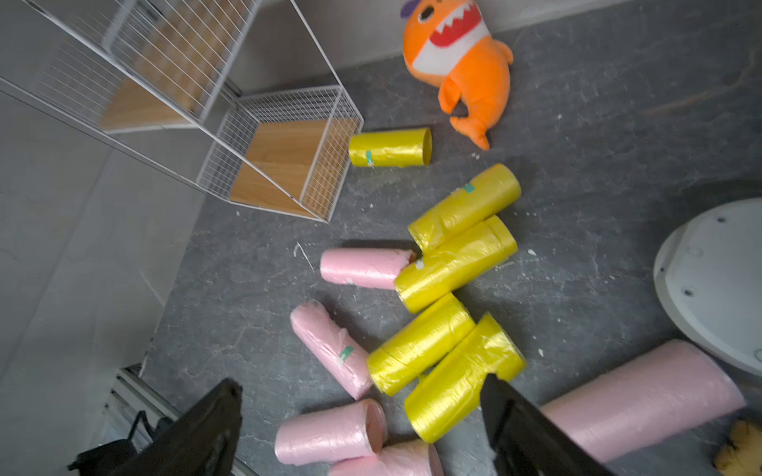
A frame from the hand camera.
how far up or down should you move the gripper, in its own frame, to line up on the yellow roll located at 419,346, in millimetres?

149 down

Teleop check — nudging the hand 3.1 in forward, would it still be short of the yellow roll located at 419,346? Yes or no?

yes

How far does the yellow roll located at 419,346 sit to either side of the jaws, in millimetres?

57 right

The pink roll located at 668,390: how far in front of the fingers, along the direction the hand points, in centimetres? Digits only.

8.7

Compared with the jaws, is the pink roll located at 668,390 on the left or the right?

right

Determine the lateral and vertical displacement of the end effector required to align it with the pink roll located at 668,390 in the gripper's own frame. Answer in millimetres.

251 right; 118 down

